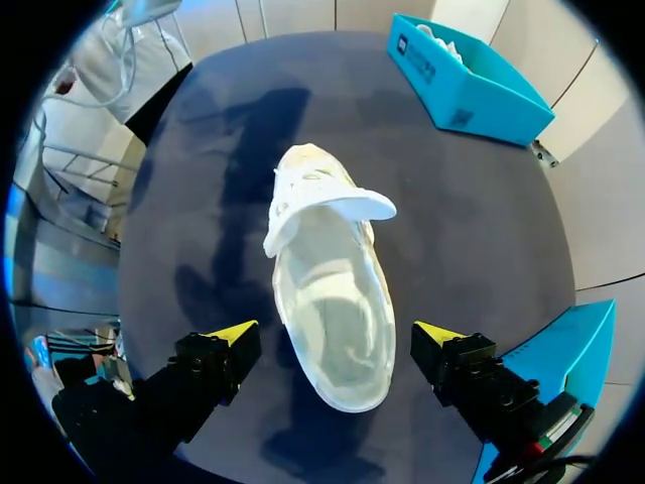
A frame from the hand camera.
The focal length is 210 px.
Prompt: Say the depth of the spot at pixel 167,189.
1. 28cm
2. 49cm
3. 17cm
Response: 1

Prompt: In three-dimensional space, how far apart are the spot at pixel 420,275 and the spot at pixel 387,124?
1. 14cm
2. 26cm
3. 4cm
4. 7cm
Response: 2

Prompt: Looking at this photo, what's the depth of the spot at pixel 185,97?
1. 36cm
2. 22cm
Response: 1

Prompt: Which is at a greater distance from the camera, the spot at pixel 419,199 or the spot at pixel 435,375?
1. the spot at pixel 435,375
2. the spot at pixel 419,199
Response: 2

